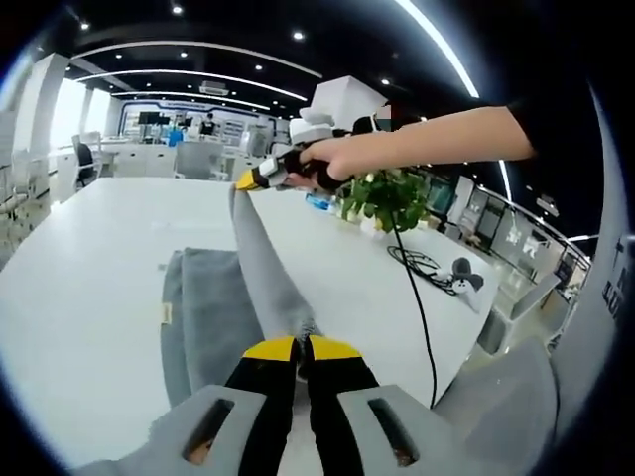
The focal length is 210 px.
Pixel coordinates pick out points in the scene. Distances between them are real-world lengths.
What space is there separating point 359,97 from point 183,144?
9.665 ft

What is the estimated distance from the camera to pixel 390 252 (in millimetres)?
732

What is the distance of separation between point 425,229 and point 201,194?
4.901 feet

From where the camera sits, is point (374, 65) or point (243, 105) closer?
point (374, 65)

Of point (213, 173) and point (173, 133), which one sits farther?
point (173, 133)

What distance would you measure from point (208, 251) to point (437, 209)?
1.939 metres

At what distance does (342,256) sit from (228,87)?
20.860 ft

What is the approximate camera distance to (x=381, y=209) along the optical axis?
2.392 ft

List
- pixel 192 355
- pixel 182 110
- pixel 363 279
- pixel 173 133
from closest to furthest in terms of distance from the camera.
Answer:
pixel 192 355 < pixel 363 279 < pixel 173 133 < pixel 182 110

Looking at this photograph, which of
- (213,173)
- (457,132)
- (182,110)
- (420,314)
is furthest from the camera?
(182,110)

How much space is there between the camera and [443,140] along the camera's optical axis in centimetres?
18.4

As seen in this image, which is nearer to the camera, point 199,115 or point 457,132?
point 457,132

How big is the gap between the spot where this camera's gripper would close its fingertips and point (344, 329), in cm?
22.9

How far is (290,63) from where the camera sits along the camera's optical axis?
295.6 centimetres

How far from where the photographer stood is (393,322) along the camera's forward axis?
371 mm

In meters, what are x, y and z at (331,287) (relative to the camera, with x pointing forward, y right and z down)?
(0.432, 0.042, 0.094)

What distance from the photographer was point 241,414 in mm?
45

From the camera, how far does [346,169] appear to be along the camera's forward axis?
26.7 centimetres

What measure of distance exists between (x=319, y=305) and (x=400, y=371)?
18.4 centimetres

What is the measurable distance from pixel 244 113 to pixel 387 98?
12.930 ft

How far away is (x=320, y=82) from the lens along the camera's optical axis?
3722 millimetres

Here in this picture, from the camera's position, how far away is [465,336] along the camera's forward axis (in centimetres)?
36.6

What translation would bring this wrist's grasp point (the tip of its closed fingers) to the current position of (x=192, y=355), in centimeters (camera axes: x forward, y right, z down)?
(7.3, -14.1, 8.7)

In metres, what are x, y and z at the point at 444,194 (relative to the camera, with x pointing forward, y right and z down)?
(1.661, 1.242, -0.442)

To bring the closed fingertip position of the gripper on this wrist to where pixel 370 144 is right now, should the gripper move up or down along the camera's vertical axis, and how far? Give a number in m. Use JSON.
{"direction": "up", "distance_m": 0.172}

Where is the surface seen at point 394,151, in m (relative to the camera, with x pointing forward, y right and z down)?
(0.221, 0.098, -0.108)

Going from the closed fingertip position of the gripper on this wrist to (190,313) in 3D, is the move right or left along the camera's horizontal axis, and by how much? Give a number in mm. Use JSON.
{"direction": "left", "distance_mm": 171}
